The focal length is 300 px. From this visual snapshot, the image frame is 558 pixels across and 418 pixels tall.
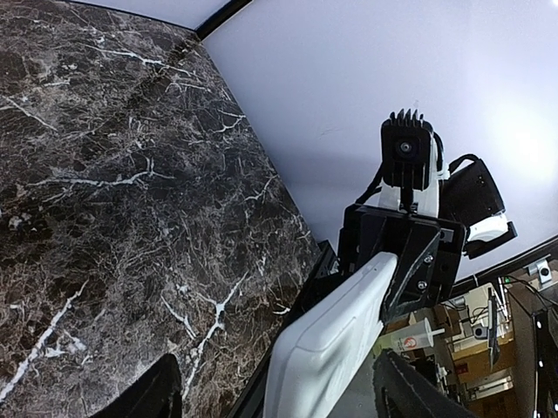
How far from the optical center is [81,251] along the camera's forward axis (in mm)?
274

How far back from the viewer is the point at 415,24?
584mm

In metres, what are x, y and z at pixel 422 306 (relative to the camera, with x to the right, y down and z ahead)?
(0.113, 0.072, 0.198)

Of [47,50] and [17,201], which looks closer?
[17,201]

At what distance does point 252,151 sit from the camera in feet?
2.274

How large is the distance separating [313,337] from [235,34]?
0.878 meters

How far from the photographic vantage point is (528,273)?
0.623m

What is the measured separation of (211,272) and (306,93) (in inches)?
21.26

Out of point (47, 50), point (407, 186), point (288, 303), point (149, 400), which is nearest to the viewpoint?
point (149, 400)

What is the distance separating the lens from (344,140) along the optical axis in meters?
0.746

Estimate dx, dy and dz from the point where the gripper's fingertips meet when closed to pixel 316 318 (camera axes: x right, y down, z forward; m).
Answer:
(0.012, -0.018, 0.001)

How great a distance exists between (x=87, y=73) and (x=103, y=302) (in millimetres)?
332

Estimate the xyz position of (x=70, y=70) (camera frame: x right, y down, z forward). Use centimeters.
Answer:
(-29.1, -20.1, 33.3)

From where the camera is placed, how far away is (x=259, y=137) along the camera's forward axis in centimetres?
82.7

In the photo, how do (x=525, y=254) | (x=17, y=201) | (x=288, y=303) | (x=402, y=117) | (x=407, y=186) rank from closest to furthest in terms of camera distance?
(x=402, y=117) < (x=407, y=186) < (x=17, y=201) < (x=288, y=303) < (x=525, y=254)

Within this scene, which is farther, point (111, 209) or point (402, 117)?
point (111, 209)

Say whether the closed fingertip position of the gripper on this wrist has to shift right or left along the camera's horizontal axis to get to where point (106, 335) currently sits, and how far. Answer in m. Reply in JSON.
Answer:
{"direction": "left", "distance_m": 0.173}

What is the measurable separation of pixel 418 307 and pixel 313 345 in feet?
0.502

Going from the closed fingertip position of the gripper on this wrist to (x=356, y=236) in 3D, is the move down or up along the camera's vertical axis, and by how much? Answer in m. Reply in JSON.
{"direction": "up", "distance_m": 0.033}

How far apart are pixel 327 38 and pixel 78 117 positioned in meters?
0.622

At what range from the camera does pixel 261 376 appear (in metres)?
0.410

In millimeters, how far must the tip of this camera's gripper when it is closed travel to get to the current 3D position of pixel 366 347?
71

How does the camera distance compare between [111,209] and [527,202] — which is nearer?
[111,209]

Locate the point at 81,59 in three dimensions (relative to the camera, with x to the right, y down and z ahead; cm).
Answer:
(-29.2, -23.1, 35.5)

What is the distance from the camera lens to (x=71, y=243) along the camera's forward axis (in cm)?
26.7

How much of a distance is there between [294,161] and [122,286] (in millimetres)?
602

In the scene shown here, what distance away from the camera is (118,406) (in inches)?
2.23
